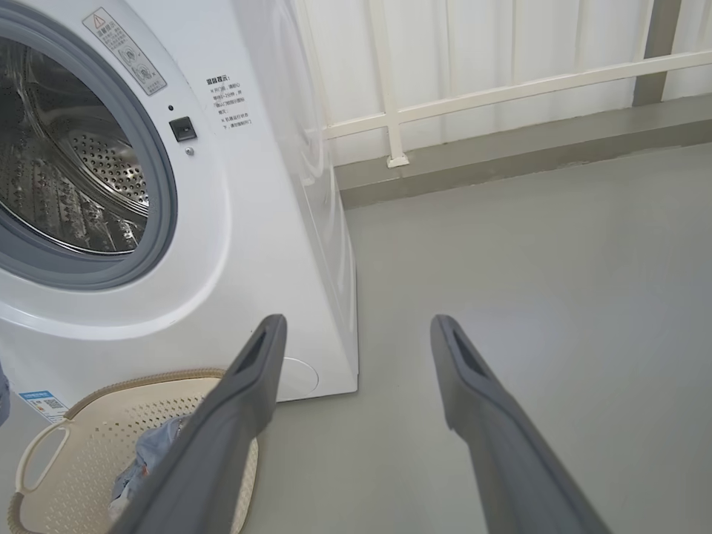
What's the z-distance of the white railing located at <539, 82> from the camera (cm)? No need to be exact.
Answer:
109 centimetres from the camera.
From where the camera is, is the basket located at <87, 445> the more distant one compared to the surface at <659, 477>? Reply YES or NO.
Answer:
YES
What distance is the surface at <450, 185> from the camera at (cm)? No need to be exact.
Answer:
Looks like 115 centimetres.
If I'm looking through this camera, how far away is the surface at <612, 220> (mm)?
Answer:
Looks like 850 millimetres.
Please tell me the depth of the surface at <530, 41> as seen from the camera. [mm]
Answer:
Its depth is about 1046 millimetres.
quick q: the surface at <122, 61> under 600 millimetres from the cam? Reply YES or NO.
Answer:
YES
